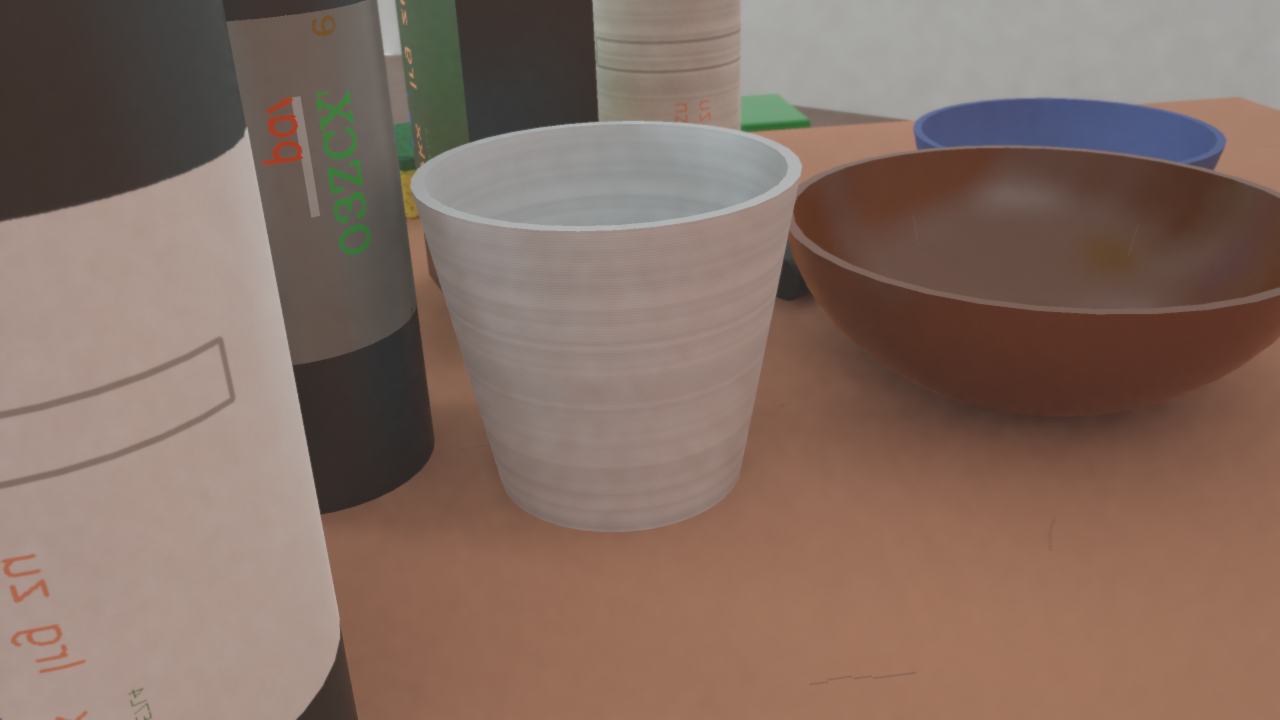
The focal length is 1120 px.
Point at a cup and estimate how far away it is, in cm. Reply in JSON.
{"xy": [612, 313], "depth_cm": 22.3}
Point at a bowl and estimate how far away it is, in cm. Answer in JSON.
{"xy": [1043, 257], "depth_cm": 36.4}
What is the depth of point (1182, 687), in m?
0.206
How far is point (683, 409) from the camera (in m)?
0.241
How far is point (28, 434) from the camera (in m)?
0.114
